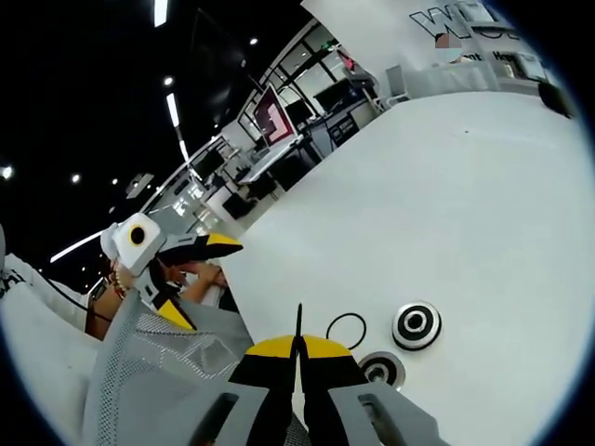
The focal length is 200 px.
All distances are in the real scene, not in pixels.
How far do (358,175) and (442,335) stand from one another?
37.9 centimetres

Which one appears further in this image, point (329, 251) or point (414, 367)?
point (329, 251)

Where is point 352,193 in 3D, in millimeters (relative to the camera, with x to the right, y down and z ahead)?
(107, -88, 376)

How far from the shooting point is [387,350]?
0.143 m

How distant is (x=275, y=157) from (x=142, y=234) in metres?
0.539

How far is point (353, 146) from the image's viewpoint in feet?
1.983

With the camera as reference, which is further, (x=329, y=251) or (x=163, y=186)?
(x=163, y=186)

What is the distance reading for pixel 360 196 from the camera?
1.151 ft

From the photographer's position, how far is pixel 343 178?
452mm

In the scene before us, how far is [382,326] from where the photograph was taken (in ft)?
0.537

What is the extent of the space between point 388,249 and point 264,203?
3.365 m

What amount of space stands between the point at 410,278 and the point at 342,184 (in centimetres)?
29.9

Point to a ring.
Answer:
(297,321)

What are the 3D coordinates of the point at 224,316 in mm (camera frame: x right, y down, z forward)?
(-127, 134, 299)

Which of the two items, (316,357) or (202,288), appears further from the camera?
(202,288)

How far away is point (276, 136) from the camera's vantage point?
75.0cm

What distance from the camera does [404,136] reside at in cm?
43.6

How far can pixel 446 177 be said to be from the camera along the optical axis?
0.794 feet
